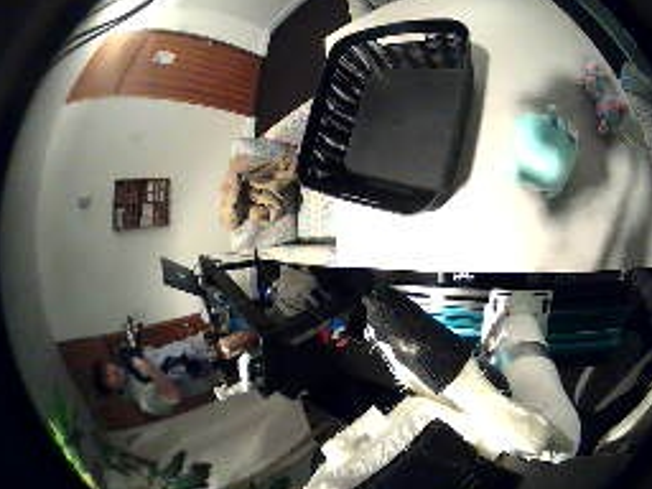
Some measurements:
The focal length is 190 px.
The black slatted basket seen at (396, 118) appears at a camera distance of 36 cm.
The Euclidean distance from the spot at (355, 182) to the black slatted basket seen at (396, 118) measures 18 cm.
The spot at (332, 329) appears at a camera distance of 113 cm.
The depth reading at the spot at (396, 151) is 37 cm.
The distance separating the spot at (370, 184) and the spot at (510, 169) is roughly 29 cm.
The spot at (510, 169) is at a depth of 22 cm.
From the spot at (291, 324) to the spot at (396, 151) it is 74 cm.
